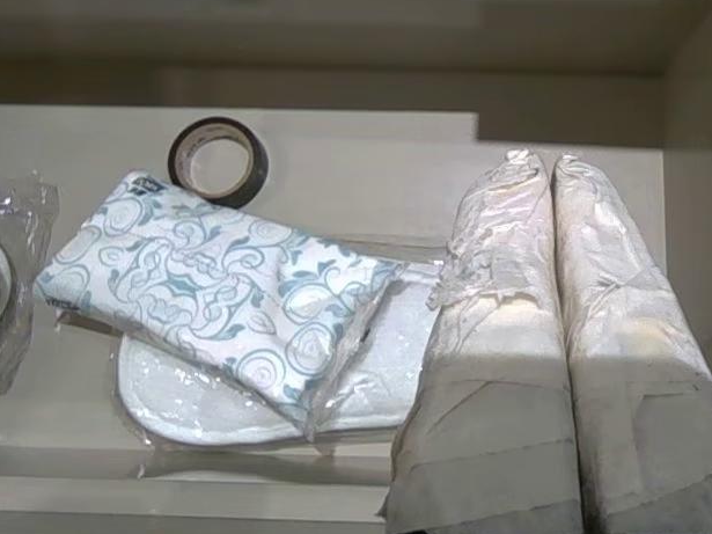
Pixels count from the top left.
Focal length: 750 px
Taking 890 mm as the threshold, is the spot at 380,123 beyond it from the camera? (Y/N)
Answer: N
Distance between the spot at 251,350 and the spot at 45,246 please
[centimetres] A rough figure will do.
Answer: 22 cm
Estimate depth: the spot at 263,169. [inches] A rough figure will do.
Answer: 21 in
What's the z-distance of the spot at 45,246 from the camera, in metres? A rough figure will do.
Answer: 0.55 m
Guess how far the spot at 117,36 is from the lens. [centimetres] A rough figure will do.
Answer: 52 cm
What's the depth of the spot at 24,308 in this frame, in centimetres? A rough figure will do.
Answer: 54 cm
